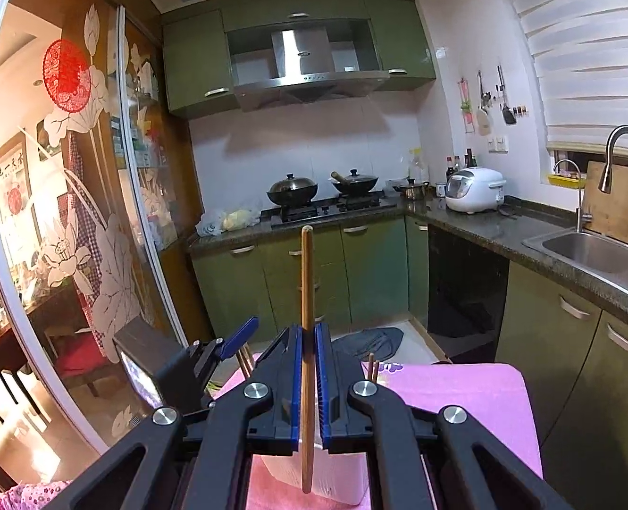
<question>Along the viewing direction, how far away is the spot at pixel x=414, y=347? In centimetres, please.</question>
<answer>165.7cm.</answer>
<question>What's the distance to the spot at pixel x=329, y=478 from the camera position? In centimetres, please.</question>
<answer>26.1cm.</answer>
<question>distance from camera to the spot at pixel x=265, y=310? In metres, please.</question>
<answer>1.743m.</answer>
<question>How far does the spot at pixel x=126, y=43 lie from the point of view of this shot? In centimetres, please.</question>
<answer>93.3cm.</answer>
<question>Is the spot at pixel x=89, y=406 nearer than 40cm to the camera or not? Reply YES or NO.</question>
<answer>NO.</answer>
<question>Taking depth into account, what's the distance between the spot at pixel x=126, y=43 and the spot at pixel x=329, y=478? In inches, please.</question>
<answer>69.4in.</answer>
